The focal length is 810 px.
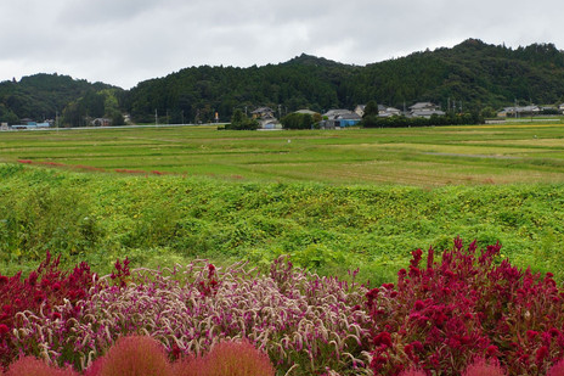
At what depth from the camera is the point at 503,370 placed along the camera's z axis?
4075 millimetres

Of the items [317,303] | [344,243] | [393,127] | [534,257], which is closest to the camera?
[317,303]

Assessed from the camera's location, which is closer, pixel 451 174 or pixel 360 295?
pixel 360 295

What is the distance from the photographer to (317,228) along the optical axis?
1608 centimetres

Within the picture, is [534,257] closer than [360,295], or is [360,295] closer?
[360,295]

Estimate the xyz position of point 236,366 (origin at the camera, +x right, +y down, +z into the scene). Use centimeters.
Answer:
(-20, 80, 362)

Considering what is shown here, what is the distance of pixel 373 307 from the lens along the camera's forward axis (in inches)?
202

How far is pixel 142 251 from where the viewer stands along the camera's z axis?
46.1 ft

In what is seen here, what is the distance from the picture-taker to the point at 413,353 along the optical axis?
4484 mm

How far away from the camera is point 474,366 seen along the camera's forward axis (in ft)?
11.7

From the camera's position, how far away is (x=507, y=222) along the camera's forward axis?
618 inches

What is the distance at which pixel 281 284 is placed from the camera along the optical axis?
6.64 metres

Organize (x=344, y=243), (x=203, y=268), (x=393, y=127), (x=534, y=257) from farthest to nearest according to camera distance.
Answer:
(x=393, y=127) > (x=344, y=243) > (x=534, y=257) > (x=203, y=268)

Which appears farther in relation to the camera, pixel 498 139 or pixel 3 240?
pixel 498 139

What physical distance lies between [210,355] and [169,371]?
8.6 inches

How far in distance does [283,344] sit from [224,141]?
1959 inches

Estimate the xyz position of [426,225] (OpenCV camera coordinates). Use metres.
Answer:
(2.84, 0.74, 15.71)

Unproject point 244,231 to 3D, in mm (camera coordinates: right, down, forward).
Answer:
(-685, 843, 15571)

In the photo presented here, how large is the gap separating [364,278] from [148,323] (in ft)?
17.3

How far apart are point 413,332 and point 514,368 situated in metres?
0.62

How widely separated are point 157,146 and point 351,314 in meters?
44.9

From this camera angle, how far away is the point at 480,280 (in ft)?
18.4

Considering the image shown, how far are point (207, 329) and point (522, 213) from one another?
11858 mm
